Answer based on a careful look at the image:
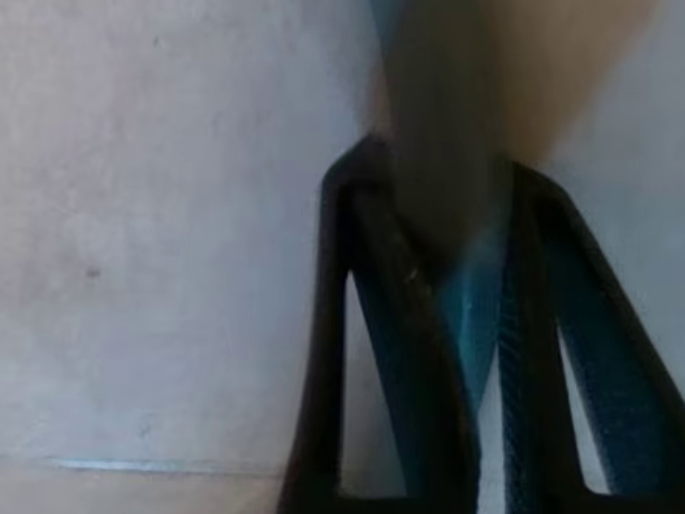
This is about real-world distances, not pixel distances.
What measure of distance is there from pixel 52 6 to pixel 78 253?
3.2 cm

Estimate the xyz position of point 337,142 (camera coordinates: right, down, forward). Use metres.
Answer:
(0.000, -0.013, 0.117)

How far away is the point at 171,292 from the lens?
0.429ft

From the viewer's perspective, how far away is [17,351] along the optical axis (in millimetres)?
138

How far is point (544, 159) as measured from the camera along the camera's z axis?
11.1 centimetres

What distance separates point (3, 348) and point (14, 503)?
3.0 centimetres

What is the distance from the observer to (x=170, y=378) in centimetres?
13.9

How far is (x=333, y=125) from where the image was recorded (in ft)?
0.38

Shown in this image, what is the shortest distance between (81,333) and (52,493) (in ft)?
0.10

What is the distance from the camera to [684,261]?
0.385ft

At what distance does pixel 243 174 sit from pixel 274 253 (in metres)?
0.01

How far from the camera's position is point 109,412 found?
5.61 inches

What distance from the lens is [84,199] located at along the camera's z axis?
0.12m

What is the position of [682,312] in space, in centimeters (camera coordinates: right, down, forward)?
(4.2, 0.7, 12.2)

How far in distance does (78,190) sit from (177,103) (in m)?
0.02

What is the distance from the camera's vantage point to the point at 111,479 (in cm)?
15.0

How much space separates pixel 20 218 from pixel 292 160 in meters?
0.04

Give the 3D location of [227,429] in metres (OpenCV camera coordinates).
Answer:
(-0.016, 0.024, 0.143)
